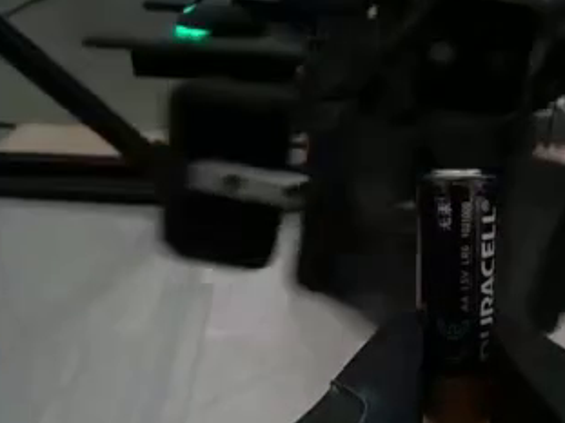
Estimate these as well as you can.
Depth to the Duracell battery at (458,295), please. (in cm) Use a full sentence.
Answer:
The depth of the Duracell battery at (458,295) is 9.2 centimeters.
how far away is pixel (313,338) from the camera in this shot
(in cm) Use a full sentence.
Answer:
Judging by eye, pixel (313,338) is 42.5 centimeters from the camera.
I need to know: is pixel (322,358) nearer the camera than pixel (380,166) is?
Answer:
no
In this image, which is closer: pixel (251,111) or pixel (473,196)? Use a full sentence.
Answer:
Of pixel (251,111) and pixel (473,196), nearest the camera position is pixel (473,196).
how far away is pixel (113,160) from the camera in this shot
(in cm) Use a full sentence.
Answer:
The camera sees pixel (113,160) at a depth of 62.4 centimeters.
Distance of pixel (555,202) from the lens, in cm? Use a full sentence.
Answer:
From where the picture was taken, pixel (555,202) is about 15.5 centimeters away.
